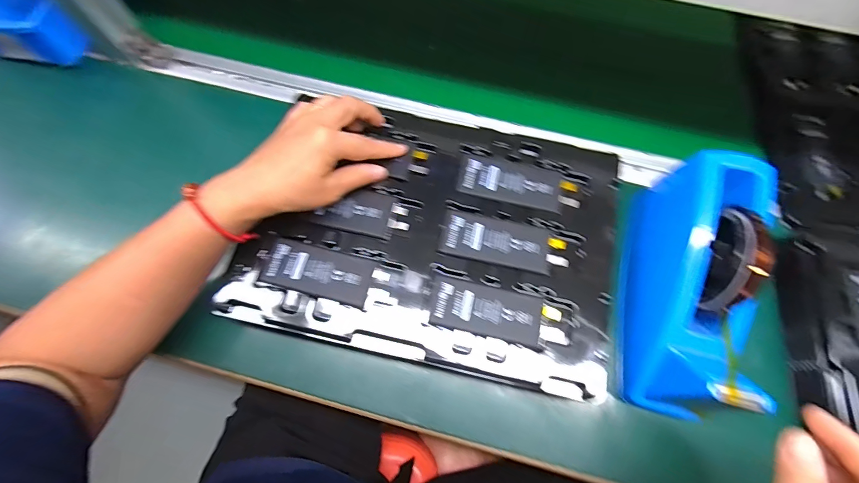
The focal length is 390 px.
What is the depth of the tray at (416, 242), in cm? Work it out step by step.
Edge pixels: (212, 295), (607, 384)
Actual size ≈ 37.0 cm
Size in pixels = √((607 - 212)² + (384 - 295)²) = 405 px
Depth = focal length × actual size / size in pixels = 390 × 37.0 / 405 = 35.6 cm
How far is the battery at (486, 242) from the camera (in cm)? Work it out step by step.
Edge pixels: (442, 230), (547, 252)
Actual size ≈ 9.7 cm
Size in pixels = √((547 - 442)² + (252 - 230)²) = 107 px
Depth = focal length × actual size / size in pixels = 390 × 9.7 / 107 = 35.4 cm
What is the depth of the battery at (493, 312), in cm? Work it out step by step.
Edge pixels: (430, 299), (540, 324)
Actual size ≈ 9.7 cm
Size in pixels = √((540 - 430)² + (324 - 299)²) = 113 px
Depth = focal length × actual size / size in pixels = 390 × 9.7 / 113 = 33.5 cm
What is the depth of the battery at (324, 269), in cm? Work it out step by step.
Edge pixels: (265, 257), (369, 286)
Actual size ≈ 9.5 cm
Size in pixels = √((369 - 265)² + (286 - 257)²) = 108 px
Depth = focal length × actual size / size in pixels = 390 × 9.5 / 108 = 34.3 cm
